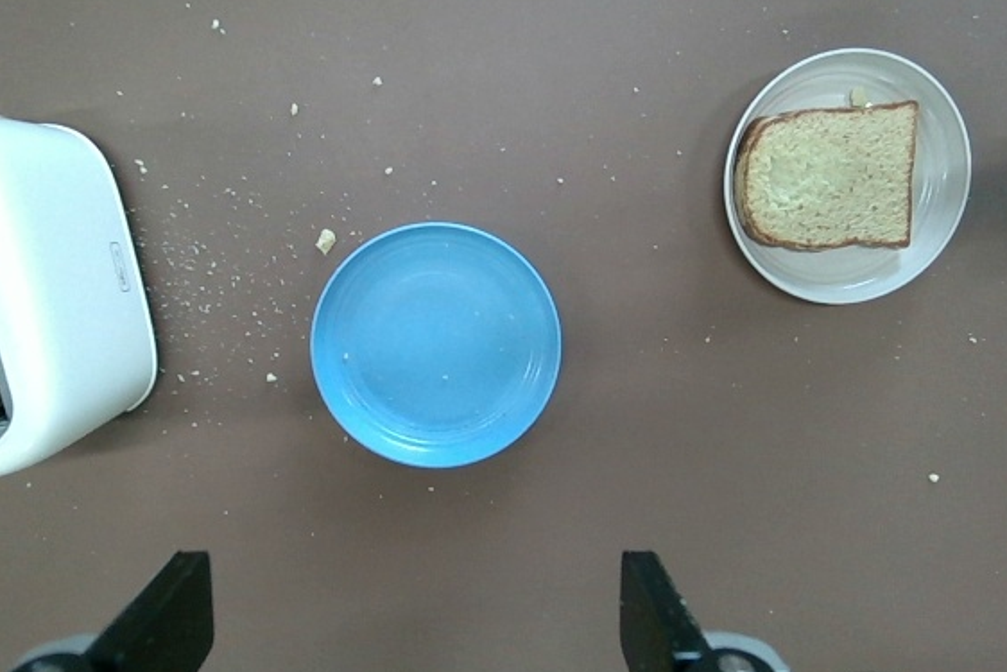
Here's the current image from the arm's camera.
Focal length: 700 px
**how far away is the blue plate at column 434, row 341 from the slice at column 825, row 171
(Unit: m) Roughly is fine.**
0.34

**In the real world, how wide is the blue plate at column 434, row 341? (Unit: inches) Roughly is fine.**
8

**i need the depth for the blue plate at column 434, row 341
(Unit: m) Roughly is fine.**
0.57

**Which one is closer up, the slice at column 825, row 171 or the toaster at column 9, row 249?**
toaster

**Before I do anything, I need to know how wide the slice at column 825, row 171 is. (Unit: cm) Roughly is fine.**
14

